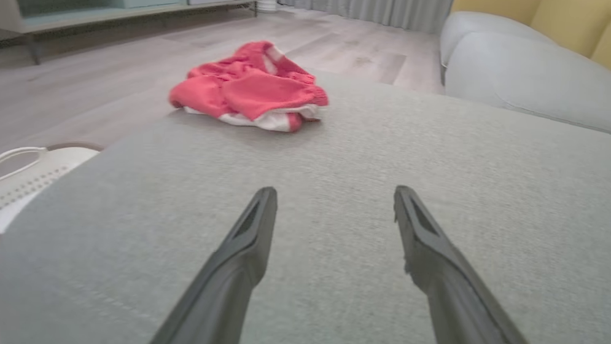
Query: Guess how far the surface at (56, 241) is from the lens. (Unit: centimeters) Digits only.
Result: 22.1
Query: Guess how far the surface at (14, 301) is from the lens. (Unit: centimeters) Digits only.
Result: 19.4
Query: Guess how far the surface at (384, 16) is from the lens. (Unit: centimeters) Digits only.
Result: 343.8
